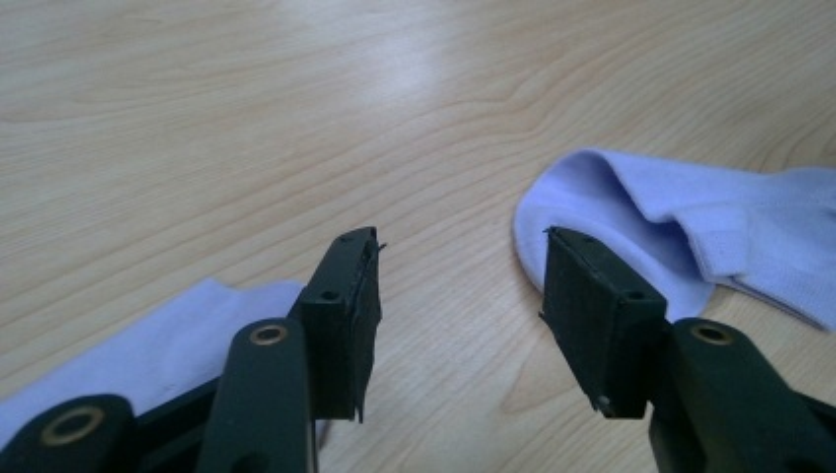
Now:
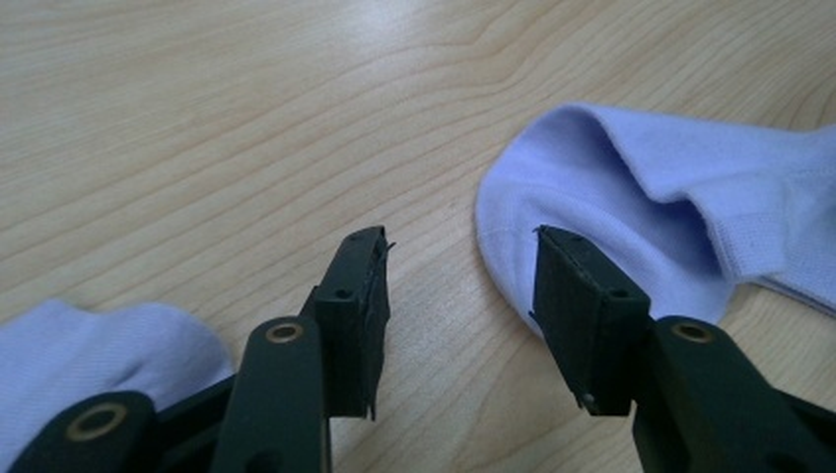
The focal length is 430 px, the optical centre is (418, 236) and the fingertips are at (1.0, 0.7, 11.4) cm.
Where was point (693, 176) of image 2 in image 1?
[679, 204]
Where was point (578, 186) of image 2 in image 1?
[592, 210]
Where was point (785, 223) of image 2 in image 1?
[749, 239]
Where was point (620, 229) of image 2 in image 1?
[624, 242]
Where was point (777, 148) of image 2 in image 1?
[745, 185]
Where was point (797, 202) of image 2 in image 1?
[761, 226]
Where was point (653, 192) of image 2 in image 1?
[649, 214]
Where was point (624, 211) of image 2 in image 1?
[627, 229]
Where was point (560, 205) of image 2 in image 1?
[579, 223]
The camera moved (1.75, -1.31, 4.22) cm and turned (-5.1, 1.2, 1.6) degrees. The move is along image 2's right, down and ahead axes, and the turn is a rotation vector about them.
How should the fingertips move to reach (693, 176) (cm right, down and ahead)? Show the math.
Match in image 1: (679, 204)
Lens distortion: small
Corrected for the turn = (679, 204) rotated by (5.1, -1.2, -1.6) degrees = (668, 159)
Disparity in x = 668 - 693 = -25 px
Pixels from centre = 668 - 418 = 250 px
Depth = (focal length · move right - pixels from centre · move ahead) / disparity = (430 · 1.75 - 250 · 4.22) / (-25) = (752.5 - 1055) / (-25) = -302.5 / (-25) = 12.1 cm
Right of the camera = (x - centre x) · depth / focal length = (693 - 418) · 12.1 / 430 = 7.7 cm
Down from the camera = (y - centre y) · depth / focal length = (176 - 236) · 12.1 / 430 = -1.7 cm
From the fingertips = (right, down, depth) - fingertips = (7.7, -1.7, 12.1) - (1.0, 0.7, 11.4) = (6.7, -2.4, 0.7) cm
Between the fingers? no
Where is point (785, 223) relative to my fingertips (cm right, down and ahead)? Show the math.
Match in image 1: (749, 239)
Lens distortion: small
Corrected for the turn = (749, 239) rotated by (5.1, -1.2, -1.6) degrees = (736, 192)
Disparity in x = 736 - 785 = -49 px
Pixels from centre = 736 - 418 = 318 px
Depth = (focal length · move right - pixels from centre · move ahead) / disparity = (430 · 1.75 - 318 · 4.22) / (-49) = (752.5 - 1341.96) / (-49) = -589.46 / (-49) = 12.0 cm
Right of the camera ≈ 10.4 cm
Down from the camera ≈ -0.4 cm
From the fingertips = (right, down, depth) - fingertips = (10.4, -0.4, 12.0) - (1.0, 0.7, 11.4) = (9.4, -1.1, 0.6) cm
Between the fingers? no
